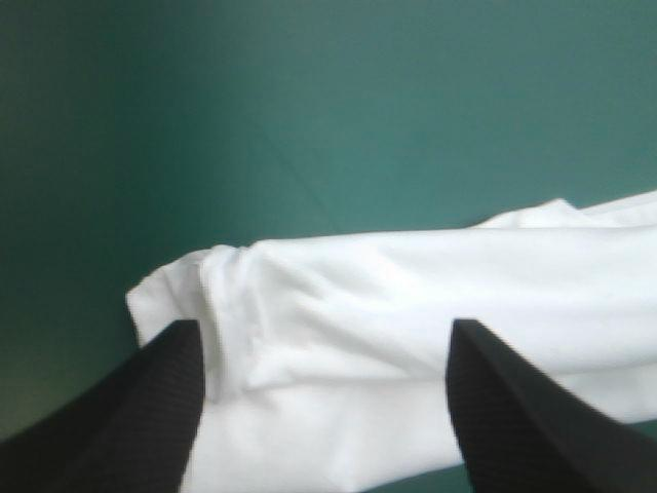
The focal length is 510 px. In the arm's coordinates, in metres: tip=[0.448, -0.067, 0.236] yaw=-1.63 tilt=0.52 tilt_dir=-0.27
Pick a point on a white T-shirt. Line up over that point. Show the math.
White T-shirt: at (324, 329)
Going straight down, the gripper lands at: (294, 321)
Error right in the picture ≈ 0.016 m
Error up in the picture ≈ -0.005 m
Picture right, in the arm's axes = (cos(yaw), sin(yaw)) = (cos(-1.63), sin(-1.63)) = (-0.059, -0.998)
Picture up, in the arm's axes = (-sin(yaw), cos(yaw)) = (0.998, -0.059)
Move = error right * picture right + error up * picture up = 0.016 * (-0.059, -0.998) + (-0.005) * (0.998, -0.059) = (-0.006, -0.016) m
Target = tip + move = (0.448, -0.067) + (-0.006, -0.016) = (0.442, -0.083) m
Length of the move = sqrt((-0.006)^2 + (-0.016)^2) = 0.017 m
Lined up before the move (within 0.02 m)? 0.017 < 0.02, so yes
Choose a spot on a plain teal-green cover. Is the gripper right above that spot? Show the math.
Plain teal-green cover: at (169, 128)
Going straight down, the gripper lands at: (294, 321)
Error right in the picture ≈ -0.066 m
Error up in the picture ≈ 0.106 m
Picture right, in the arm's axes = (cos(yaw), sin(yaw)) = (cos(-1.63), sin(-1.63)) = (-0.059, -0.998)
Picture up, in the arm's axes = (-sin(yaw), cos(yaw)) = (0.998, -0.059)
Move = error right * picture right + error up * picture up = -0.066 * (-0.059, -0.998) + 0.106 * (0.998, -0.059) = (0.110, 0.060) m
Target = tip + move = (0.448, -0.067) + (0.110, 0.060) = (0.558, -0.007) m
Length of the move = sqrt(0.110^2 + 0.060^2) = 0.125 m
Lined up (within 0.02 m)? 0.125 >= 0.02, so no
